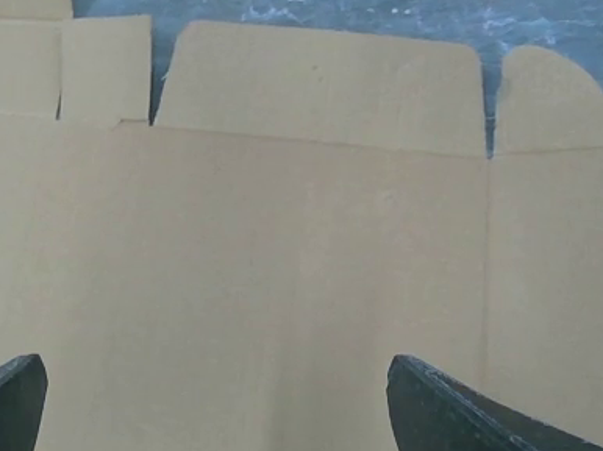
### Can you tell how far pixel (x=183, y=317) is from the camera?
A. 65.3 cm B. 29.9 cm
B.

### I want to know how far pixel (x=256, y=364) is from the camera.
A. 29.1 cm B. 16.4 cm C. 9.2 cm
A.

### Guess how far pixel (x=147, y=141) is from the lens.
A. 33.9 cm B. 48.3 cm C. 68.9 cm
A.

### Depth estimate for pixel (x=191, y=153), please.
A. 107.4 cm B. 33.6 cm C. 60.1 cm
B.

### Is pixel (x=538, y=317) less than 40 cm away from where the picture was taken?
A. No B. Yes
B.

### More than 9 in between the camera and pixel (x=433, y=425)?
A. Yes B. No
B.

